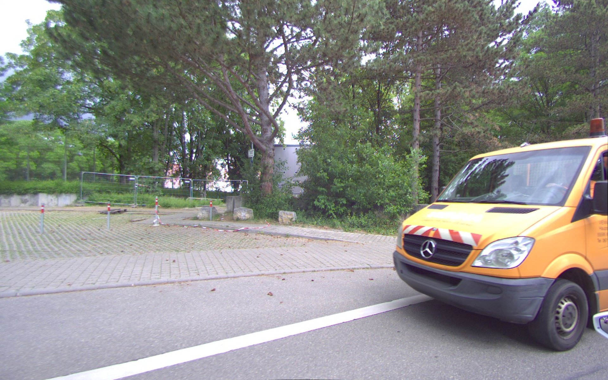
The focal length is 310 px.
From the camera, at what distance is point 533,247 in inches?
124

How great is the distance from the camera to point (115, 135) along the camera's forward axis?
20828mm

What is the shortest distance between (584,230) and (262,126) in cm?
1253

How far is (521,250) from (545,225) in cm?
33

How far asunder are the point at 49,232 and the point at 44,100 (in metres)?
14.9

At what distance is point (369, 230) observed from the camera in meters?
11.1

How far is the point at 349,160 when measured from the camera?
13.3m

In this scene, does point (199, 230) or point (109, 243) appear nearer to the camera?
point (109, 243)

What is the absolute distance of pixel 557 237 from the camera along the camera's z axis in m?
3.17

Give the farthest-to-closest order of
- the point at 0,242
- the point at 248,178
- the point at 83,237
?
the point at 248,178, the point at 83,237, the point at 0,242

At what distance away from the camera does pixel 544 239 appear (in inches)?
126

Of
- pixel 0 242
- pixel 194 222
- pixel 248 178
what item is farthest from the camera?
pixel 248 178

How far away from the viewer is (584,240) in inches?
130

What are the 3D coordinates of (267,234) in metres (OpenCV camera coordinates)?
(-1.27, 1.33, 10.19)

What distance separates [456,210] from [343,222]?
7.87m

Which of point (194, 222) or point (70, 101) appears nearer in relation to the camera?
point (194, 222)

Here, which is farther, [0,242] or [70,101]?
[70,101]

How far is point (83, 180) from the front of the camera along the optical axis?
68.4ft

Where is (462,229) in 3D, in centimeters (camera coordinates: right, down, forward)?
(185, 42, 370)

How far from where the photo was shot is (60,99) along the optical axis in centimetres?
1916

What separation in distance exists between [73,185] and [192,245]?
17226 millimetres

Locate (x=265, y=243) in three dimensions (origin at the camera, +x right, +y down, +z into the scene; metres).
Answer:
(-1.14, 1.37, 8.71)

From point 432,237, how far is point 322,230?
664 cm
